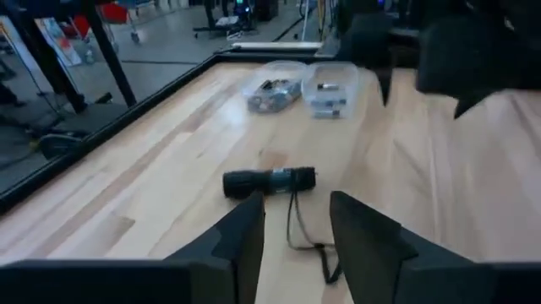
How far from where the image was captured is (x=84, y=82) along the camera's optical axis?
8.894 ft

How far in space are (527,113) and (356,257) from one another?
20.18 inches

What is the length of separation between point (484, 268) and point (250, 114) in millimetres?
489

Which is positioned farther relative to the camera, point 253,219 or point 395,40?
point 395,40

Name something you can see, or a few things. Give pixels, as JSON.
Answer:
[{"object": "clear tubs", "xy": [305, 87]}]

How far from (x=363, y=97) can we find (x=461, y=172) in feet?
0.760

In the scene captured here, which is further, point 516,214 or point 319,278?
point 516,214

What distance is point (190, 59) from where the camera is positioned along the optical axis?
316.5 cm

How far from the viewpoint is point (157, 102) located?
1.944ft

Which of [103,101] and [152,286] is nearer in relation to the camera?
[152,286]

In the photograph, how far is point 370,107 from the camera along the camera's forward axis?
486 millimetres

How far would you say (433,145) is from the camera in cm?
38.4

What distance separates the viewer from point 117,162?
433 mm

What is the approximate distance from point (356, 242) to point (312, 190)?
0.862 feet

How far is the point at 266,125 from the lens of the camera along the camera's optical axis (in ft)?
1.562

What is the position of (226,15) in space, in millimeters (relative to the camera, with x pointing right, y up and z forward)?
(-687, 2076, 4077)

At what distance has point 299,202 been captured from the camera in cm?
32.7

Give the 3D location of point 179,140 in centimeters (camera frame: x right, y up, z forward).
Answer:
(-15.8, 2.3, 46.5)
